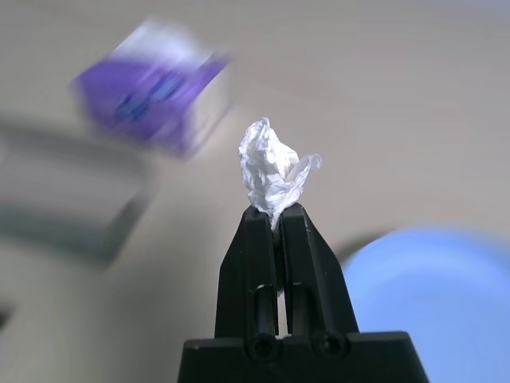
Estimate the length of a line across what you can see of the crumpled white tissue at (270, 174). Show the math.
Actual size ≈ 2.8 cm
Edge pixels: (239, 152), (299, 195)
Size in the image = √((299 - 239)² + (195 - 152)²) = 74 px
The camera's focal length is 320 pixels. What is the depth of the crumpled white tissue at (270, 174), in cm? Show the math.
Distance from the camera = focal length · actual size / size in the image = 320 · 2.8 / 74 = 12.1 cm
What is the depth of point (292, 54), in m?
0.51
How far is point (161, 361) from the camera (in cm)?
20.1
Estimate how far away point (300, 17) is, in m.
0.62
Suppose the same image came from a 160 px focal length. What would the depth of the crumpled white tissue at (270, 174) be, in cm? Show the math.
Distance from the camera = focal length · actual size / size in the image = 160 · 2.8 / 74 = 6.1 cm
